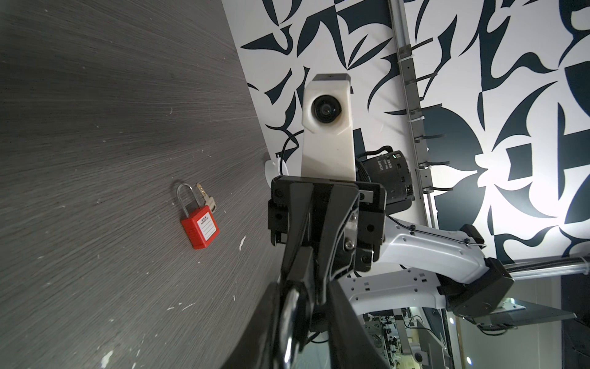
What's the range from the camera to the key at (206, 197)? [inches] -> 13.4 in.
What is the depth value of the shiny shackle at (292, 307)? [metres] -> 0.078 m.
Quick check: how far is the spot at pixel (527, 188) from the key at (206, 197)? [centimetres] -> 86.7 cm.
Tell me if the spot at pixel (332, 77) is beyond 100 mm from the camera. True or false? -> True.
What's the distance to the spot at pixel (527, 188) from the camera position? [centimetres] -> 61.0 cm.
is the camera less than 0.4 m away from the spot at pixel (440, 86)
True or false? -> False.
